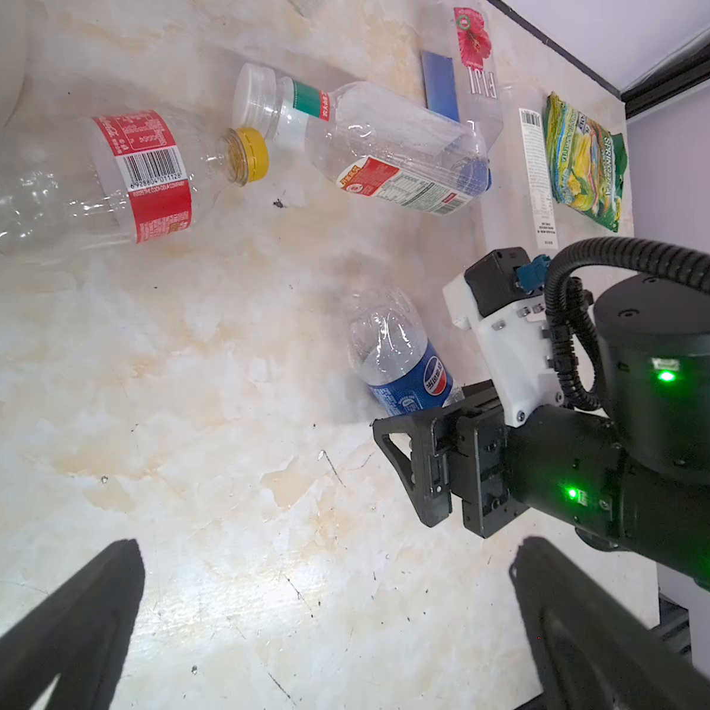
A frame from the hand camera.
What move in the gripper's own frame would carry the fingertips to the yellow cap at (253,155)?
Options: left by 4.2 cm, down by 7.2 cm, forward by 20.8 cm | right by 4.2 cm, up by 7.2 cm, forward by 20.8 cm | left by 4.2 cm, up by 7.2 cm, forward by 20.8 cm | right by 4.2 cm, down by 7.2 cm, forward by 20.8 cm
left by 4.2 cm, up by 7.2 cm, forward by 20.8 cm

Is it a move to the right to line the TCP up with the white-capped bottle at (378,147)?
Options: No | Yes
Yes

How far must you still advance to be level with the white-capped bottle at (378,147)?
Options: 7.4 cm | 24.8 cm | 16.6 cm | 11.1 cm
24.8 cm

What is the fingertip distance to the blue-label bottle at (402,357)?
Options: 20.6 cm | 37.0 cm
20.6 cm

Please tell me how far I should go up or down in the end effector's frame to center on the white-capped bottle at (378,147).
Options: up by 7.5 cm | down by 7.5 cm
up by 7.5 cm

